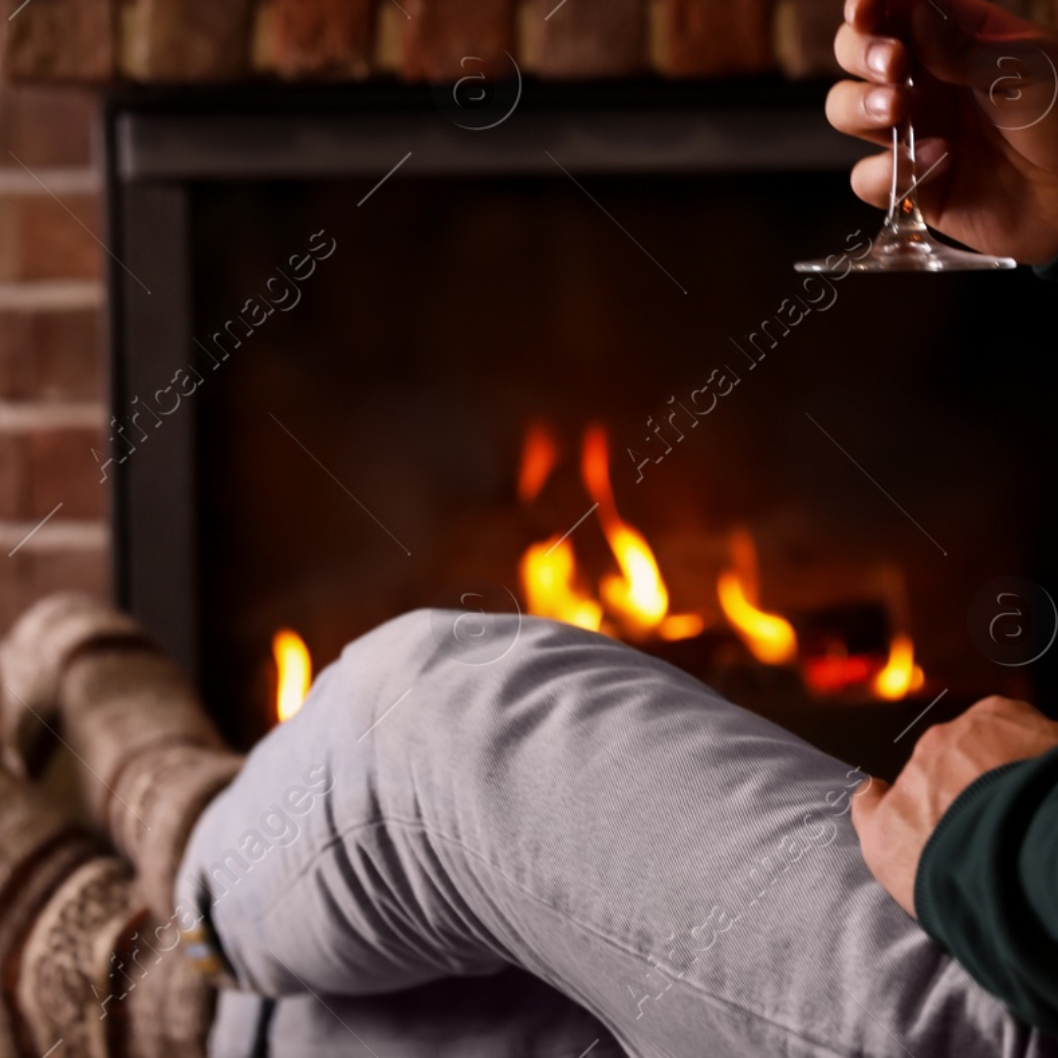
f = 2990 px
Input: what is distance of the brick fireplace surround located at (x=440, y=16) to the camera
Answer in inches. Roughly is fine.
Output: Approximately 69 inches.
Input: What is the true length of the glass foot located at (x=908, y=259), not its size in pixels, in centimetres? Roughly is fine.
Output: 9 centimetres, roughly.
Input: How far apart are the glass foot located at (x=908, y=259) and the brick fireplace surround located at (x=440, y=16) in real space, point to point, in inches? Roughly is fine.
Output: Just about 24 inches.
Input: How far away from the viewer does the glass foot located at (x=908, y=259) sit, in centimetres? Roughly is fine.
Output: 120 centimetres or so.
